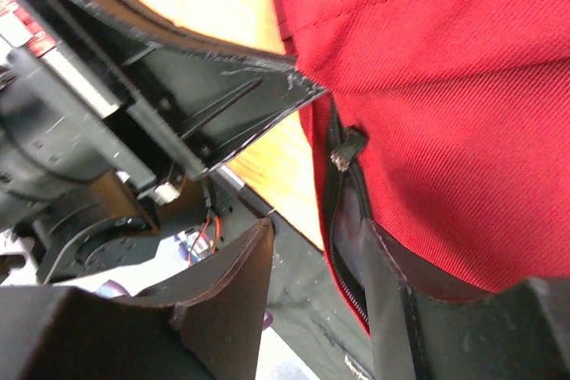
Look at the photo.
(1) To be at the black zipper at pixel (346,142), must the red fabric at pixel (495,91) go farther from the camera or closer to it?
Solution: farther
(2) Is the red fabric at pixel (495,91) placed to the right of the hand? (Y/N)
Solution: Y
(3) Someone wants to drag the black zipper at pixel (346,142) to the red fabric at pixel (495,91). Do they drag it right or left in the picture?
Solution: right
